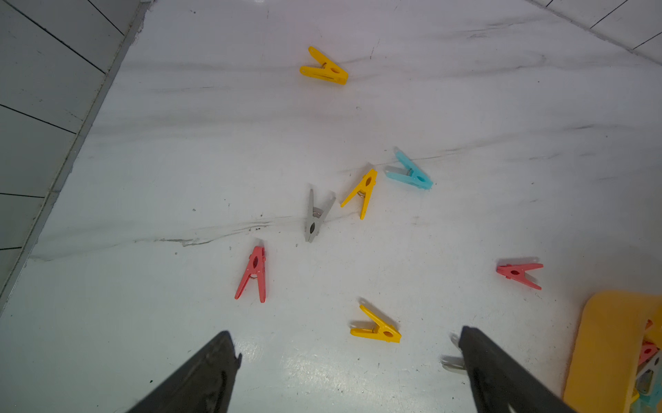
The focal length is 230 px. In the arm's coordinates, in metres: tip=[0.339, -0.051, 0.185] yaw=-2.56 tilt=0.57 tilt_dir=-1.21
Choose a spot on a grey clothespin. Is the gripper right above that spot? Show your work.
Grey clothespin: pixel (316, 214)
Spot straight below the gripper: (319, 268)
Gap right in the picture ≈ -0.005 m
Gap up in the picture ≈ 0.057 m
Picture right, in the arm's axes = (cos(yaw), sin(yaw)) = (cos(-2.56), sin(-2.56)) = (-0.836, -0.549)
Picture up, in the arm's axes = (-sin(yaw), cos(yaw)) = (0.549, -0.836)
Move = gap right × picture right + gap up × picture up = -0.005 × (-0.836, -0.549) + 0.057 × (0.549, -0.836) = (0.035, -0.045) m
Goal = tip + move = (0.339, -0.051) + (0.035, -0.045) = (0.374, -0.096) m
Distance to move = √(0.035² + (-0.045)²) = 0.057 m
Lined up (within 0.02 m)? 0.057 ≥ 0.02, so no
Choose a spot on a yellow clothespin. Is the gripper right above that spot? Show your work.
Yellow clothespin: pixel (329, 73)
Spot straight below the gripper: (319, 268)
Gap right in the picture ≈ 0.010 m
Gap up in the picture ≈ 0.212 m
Picture right, in the arm's axes = (cos(yaw), sin(yaw)) = (cos(-2.56), sin(-2.56)) = (-0.836, -0.549)
Picture up, in the arm's axes = (-sin(yaw), cos(yaw)) = (0.549, -0.836)
Move = gap right × picture right + gap up × picture up = 0.010 × (-0.836, -0.549) + 0.212 × (0.549, -0.836) = (0.108, -0.183) m
Goal = tip + move = (0.339, -0.051) + (0.108, -0.183) = (0.447, -0.234) m
Distance to move = √(0.108² + (-0.183)²) = 0.212 m
Lined up (within 0.02 m)? 0.212 ≥ 0.02, so no
